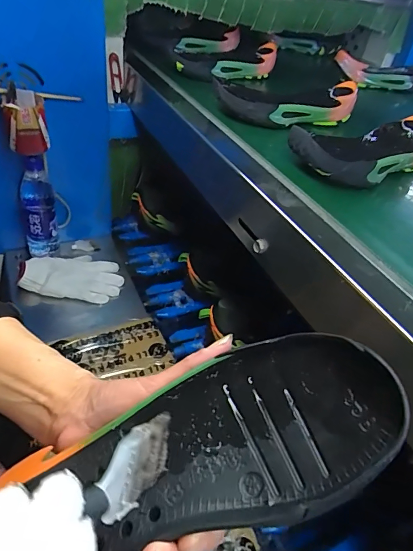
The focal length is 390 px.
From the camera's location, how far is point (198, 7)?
767 mm

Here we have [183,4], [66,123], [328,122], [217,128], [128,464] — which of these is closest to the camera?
[128,464]

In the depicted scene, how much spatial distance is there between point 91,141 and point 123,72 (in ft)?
0.53

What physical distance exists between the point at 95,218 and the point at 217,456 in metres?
0.81

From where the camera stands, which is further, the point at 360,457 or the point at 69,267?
the point at 69,267

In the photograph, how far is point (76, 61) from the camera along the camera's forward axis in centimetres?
73.6

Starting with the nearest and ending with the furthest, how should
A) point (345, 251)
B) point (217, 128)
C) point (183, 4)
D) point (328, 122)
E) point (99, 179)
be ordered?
point (345, 251) < point (217, 128) < point (328, 122) < point (183, 4) < point (99, 179)

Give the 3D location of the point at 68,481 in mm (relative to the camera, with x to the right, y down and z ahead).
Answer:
(-66, 97, 188)

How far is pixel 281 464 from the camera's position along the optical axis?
8.59 inches

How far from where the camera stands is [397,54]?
98.9 centimetres

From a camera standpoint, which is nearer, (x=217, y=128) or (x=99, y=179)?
(x=217, y=128)

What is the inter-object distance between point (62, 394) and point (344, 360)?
19.5 centimetres

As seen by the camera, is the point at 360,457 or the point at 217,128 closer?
the point at 360,457

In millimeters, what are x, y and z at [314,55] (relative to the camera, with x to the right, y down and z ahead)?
(294, -599, 1020)

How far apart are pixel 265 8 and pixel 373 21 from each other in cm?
32.9

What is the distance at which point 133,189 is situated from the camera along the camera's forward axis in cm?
97.2

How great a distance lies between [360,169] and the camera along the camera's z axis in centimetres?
43.8

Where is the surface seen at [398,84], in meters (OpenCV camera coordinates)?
(0.422, -0.420, 0.826)

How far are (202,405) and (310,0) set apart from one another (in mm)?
894

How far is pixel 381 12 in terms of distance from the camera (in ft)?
2.90

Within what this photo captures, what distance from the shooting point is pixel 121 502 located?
8.46 inches

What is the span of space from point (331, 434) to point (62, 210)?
77.3cm

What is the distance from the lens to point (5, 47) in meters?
0.76
